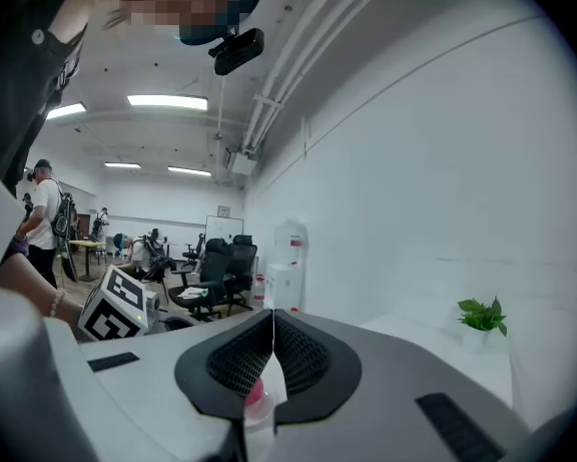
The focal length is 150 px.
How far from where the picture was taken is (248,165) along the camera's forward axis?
318.8 cm

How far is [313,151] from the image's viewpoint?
4.989ft

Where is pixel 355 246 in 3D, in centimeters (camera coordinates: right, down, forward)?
(44.3, 9.8, 96.0)

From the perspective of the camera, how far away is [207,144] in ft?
10.317

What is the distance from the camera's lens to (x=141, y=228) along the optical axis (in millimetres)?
3553

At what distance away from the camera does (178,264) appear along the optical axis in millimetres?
3944

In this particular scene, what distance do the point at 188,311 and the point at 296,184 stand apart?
6.973ft

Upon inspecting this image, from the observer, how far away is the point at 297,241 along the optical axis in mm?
1491

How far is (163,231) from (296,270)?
4.674 meters

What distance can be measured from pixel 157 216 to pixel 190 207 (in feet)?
3.691

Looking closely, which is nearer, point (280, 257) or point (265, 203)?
point (280, 257)

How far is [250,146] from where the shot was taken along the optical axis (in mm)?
2530

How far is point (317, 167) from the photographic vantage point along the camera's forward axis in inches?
56.69

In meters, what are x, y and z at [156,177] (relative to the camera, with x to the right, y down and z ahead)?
(-4.252, -1.768, 3.770)

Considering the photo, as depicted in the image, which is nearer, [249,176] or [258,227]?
[258,227]

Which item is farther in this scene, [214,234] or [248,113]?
[214,234]

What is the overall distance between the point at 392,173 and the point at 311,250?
2.996 ft

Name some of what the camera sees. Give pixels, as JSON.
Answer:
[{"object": "apple", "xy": [253, 390]}, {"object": "plate", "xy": [261, 416]}]
